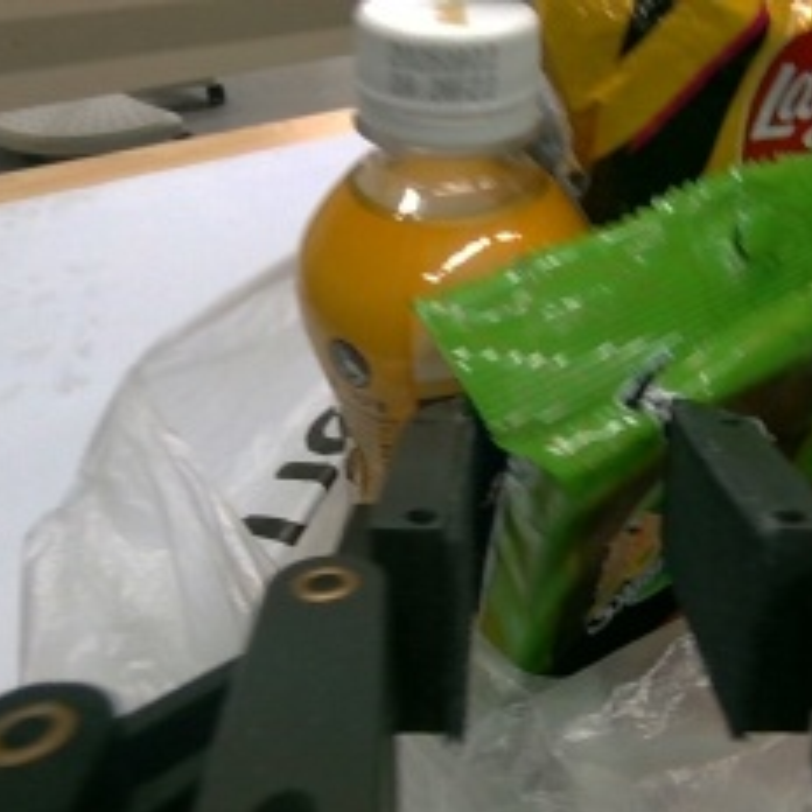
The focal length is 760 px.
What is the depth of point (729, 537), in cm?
7.9
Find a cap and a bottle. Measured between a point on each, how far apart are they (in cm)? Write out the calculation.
Cap: pixel (446, 54), depth: about 11.6 cm
Bottle: pixel (446, 204), depth: about 13.2 cm
Gap in the image plane: about 1.8 cm
Depth gap = 13.2 - 11.6 = 1.6 cm
Straight-line distance = sqrt(gap in the image plane^2 + depth gap^2) = sqrt(1.8^2 + 1.6^2) = 2.4 cm
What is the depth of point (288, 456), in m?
0.276
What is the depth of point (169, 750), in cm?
6.5
